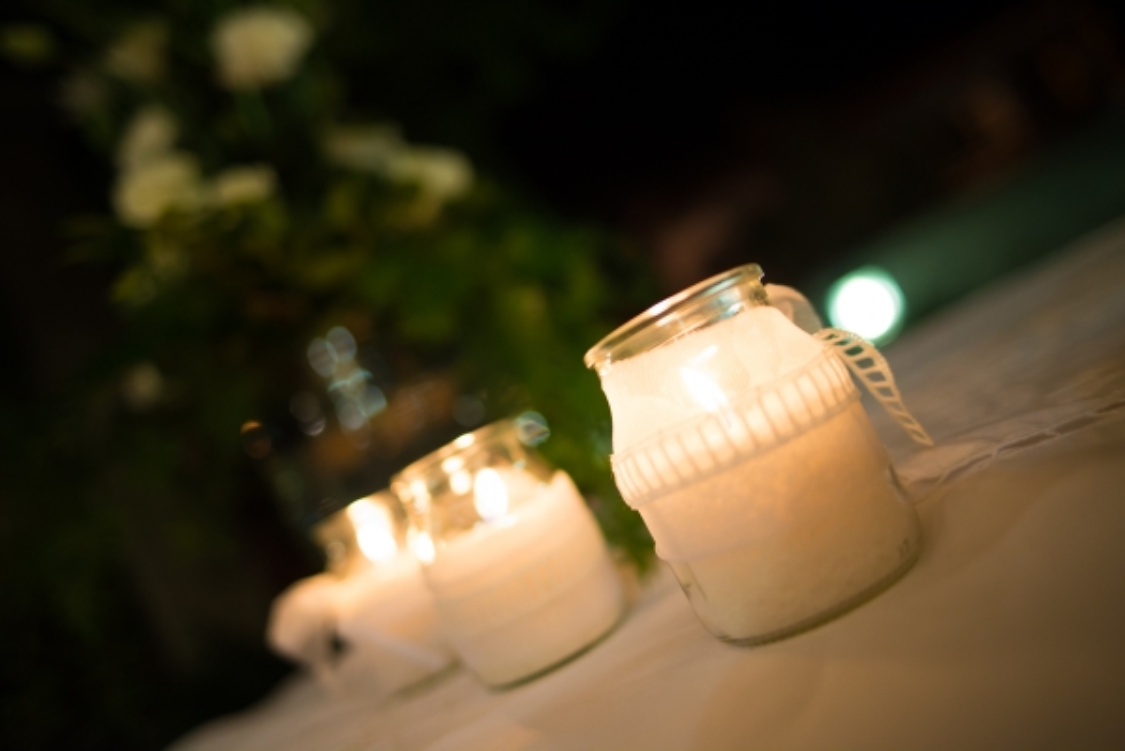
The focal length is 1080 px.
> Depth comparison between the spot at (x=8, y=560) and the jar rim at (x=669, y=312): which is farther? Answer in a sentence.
As for the spot at (x=8, y=560) and the jar rim at (x=669, y=312), the farther away is the spot at (x=8, y=560).
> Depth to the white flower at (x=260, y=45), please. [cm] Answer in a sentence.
Seen from the camera, the white flower at (x=260, y=45) lies at a depth of 56.6 centimeters.
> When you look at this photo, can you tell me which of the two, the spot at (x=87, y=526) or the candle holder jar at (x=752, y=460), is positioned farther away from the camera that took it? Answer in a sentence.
Of the pair the spot at (x=87, y=526) and the candle holder jar at (x=752, y=460), the one farther out is the spot at (x=87, y=526).
